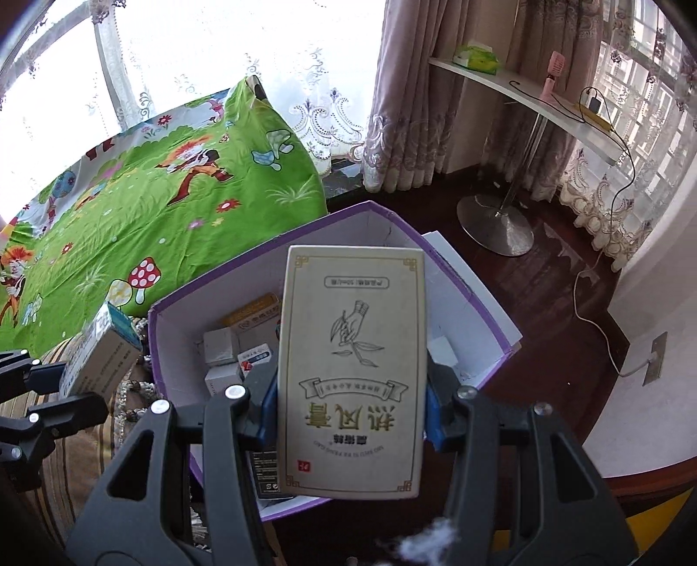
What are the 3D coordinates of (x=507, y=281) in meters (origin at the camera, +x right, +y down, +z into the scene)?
(0.666, 0.047, 1.022)

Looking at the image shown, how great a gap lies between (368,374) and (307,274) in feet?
0.134

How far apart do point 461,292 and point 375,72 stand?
0.936 metres

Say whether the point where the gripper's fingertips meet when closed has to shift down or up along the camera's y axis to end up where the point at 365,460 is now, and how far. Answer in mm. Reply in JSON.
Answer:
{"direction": "down", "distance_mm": 27}

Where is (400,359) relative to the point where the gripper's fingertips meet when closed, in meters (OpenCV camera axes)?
(0.015, -0.007, -0.045)

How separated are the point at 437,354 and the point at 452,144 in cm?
116.7

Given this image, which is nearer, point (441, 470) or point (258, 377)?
point (258, 377)

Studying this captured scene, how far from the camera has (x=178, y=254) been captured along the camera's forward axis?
287 mm

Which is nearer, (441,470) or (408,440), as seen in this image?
(408,440)

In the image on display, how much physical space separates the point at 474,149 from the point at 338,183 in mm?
784

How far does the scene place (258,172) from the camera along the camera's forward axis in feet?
1.187

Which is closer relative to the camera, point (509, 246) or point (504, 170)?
point (509, 246)

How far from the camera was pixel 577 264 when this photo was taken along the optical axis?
1.102 meters

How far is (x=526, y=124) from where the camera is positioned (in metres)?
1.023

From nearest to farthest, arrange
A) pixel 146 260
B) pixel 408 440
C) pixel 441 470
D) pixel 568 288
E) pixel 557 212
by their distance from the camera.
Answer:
pixel 408 440, pixel 146 260, pixel 441 470, pixel 568 288, pixel 557 212

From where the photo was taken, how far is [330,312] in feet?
0.296

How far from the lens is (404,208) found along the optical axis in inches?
47.73

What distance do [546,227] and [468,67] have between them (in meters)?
1.077

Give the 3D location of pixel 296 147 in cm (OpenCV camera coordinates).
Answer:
(-8.5, -18.6, 36.7)

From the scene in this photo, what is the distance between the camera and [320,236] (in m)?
0.321

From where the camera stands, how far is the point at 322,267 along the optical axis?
96mm

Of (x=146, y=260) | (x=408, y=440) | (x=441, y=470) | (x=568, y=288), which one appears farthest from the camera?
(x=568, y=288)

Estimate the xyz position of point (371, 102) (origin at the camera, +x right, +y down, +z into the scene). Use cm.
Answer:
(7.6, -69.8, 95.4)

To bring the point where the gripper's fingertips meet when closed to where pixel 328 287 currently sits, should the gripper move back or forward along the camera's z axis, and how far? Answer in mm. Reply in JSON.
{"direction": "back", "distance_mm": 36}

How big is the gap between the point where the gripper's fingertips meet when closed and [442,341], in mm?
212

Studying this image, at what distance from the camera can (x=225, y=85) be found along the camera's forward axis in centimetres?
59.9

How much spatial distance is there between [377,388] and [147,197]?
0.499 metres
